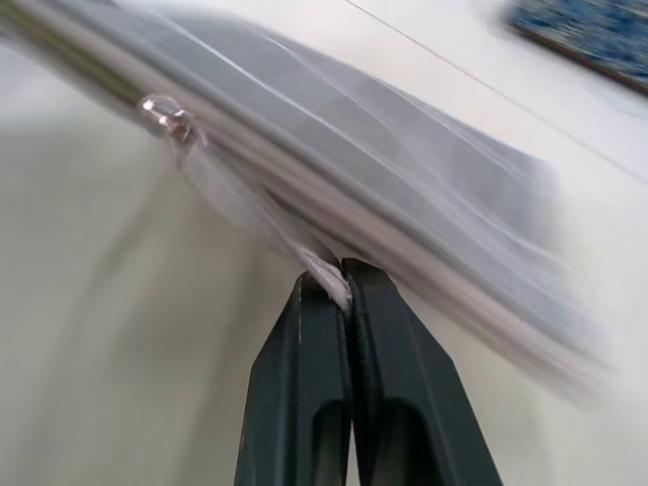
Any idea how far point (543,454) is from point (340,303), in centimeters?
Approximately 6.9 centimeters.
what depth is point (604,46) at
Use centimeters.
Maybe 26.0 centimeters.
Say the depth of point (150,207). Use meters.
Approximately 0.146 meters.
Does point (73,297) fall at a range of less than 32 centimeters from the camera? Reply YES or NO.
YES
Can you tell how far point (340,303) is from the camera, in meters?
Somewhere near 0.072 meters.
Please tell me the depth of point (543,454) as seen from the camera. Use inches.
3.8 inches, roughly.
